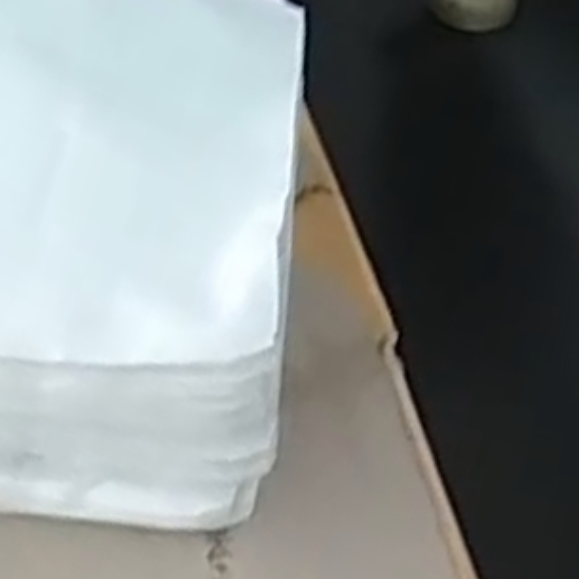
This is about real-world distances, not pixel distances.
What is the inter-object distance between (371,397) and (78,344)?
0.13 meters

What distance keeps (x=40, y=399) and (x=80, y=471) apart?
3.3 centimetres

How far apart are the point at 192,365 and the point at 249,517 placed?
0.07 m

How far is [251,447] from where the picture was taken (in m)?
0.41

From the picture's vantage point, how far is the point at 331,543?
44.0 centimetres

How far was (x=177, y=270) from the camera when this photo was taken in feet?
1.37

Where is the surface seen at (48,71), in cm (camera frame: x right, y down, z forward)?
(-9.3, -8.4, 50.3)

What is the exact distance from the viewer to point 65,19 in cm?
52.0

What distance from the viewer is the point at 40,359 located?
394 millimetres

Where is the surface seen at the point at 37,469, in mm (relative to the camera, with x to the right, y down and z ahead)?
(-82, 58, 424)

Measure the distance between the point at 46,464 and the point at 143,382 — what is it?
5.1cm

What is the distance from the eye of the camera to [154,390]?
0.40m

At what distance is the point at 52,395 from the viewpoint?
403mm

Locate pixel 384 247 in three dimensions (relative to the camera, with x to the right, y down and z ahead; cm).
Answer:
(16.0, -7.2, 228.9)

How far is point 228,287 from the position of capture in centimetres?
40.6

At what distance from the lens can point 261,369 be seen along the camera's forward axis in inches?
15.50
